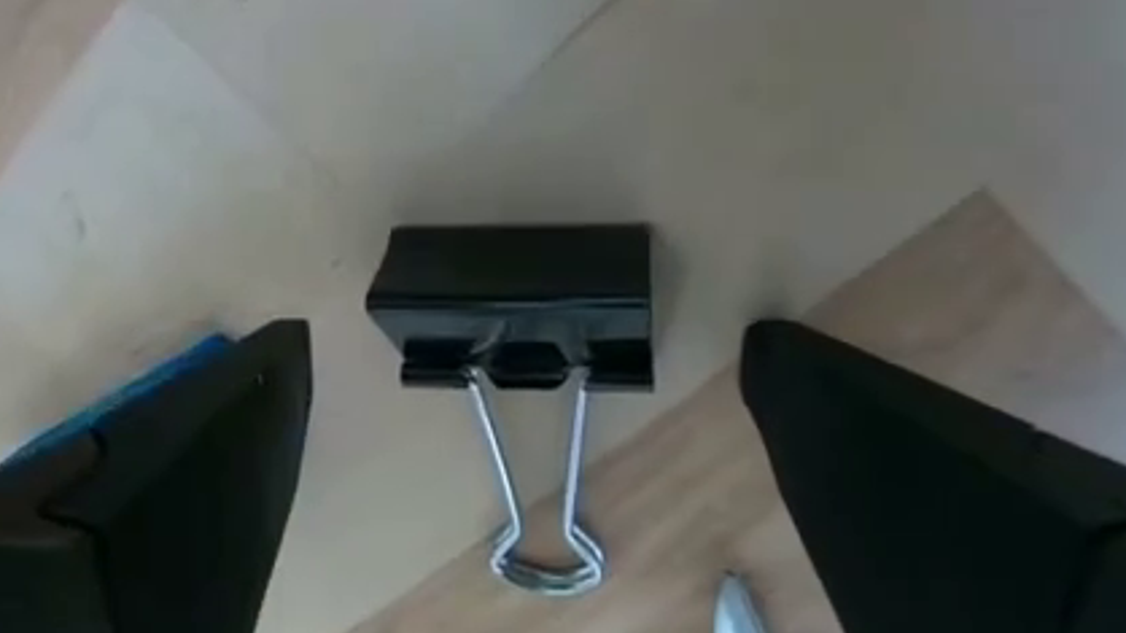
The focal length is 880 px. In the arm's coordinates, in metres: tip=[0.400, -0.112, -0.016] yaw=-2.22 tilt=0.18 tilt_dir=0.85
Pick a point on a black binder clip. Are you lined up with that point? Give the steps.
Black binder clip: at (510, 308)
Spot straight below the gripper: (541, 361)
Offset right in the image ≈ -0.001 m
Offset up in the image ≈ 0.015 m
Image right, in the arm's axes = (cos(yaw), sin(yaw)) = (cos(-2.22), sin(-2.22)) = (-0.605, -0.797)
Image up, in the arm's axes = (-sin(yaw), cos(yaw)) = (0.797, -0.605)
Move = offset right · image right + offset up · image up = -0.001 · (-0.605, -0.797) + 0.015 · (0.797, -0.605) = (0.013, -0.008) m
New position = tip + move = (0.400, -0.112) + (0.013, -0.008) = (0.413, -0.120) m
Distance to move = √(0.013² + (-0.008)²) = 0.015 m
Lined up (within 0.02 m)? 0.015 < 0.02, so yes
